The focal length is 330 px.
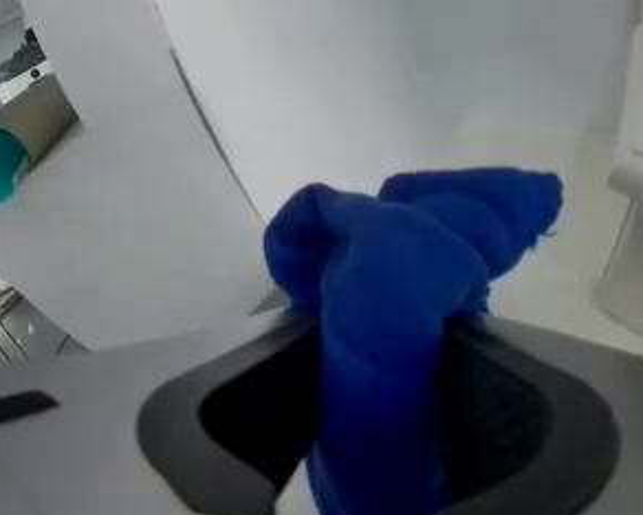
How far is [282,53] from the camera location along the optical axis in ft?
1.221

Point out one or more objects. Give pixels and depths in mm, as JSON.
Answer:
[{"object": "crumpled deep-blue fabric cloth", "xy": [395, 280], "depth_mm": 87}]

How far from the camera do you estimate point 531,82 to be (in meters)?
0.182

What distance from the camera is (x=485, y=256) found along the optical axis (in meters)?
0.097

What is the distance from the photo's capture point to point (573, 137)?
182 mm

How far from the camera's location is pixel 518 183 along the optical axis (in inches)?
3.64

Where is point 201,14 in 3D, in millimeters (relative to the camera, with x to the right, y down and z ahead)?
(-223, -386, 454)

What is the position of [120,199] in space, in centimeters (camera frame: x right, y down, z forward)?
(-47.4, -11.0, 74.4)

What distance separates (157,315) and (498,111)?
99.4cm

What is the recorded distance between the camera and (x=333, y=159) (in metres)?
0.471

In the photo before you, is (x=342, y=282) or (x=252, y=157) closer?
(x=342, y=282)

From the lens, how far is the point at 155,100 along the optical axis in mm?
680

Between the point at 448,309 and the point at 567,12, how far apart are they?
0.648 ft

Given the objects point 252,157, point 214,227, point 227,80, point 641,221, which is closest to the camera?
point 641,221

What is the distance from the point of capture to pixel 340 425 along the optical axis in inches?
3.88

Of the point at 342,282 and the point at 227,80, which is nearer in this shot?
the point at 342,282

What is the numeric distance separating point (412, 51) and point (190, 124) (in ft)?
2.231

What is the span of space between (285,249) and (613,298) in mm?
124
